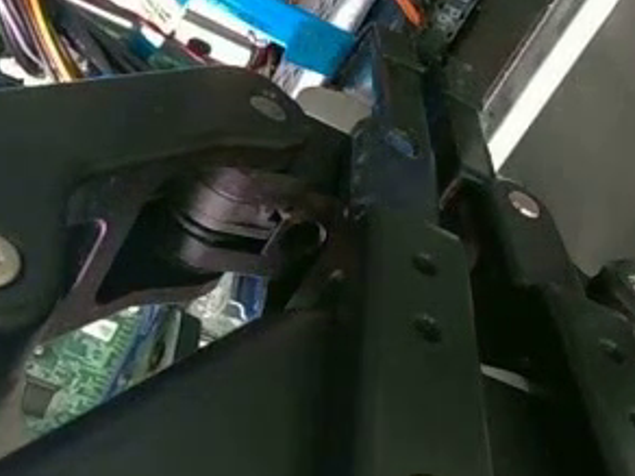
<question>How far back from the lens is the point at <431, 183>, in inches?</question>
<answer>Estimated at 4.6 inches.</answer>
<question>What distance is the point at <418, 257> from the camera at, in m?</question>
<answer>Maybe 0.096 meters.</answer>
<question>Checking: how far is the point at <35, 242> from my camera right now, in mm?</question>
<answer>Roughly 78 millimeters.</answer>
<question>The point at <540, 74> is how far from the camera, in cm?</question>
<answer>16.2 centimeters.</answer>
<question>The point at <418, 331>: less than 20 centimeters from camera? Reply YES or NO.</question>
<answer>YES</answer>
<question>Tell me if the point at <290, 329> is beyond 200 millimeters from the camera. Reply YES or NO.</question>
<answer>NO</answer>
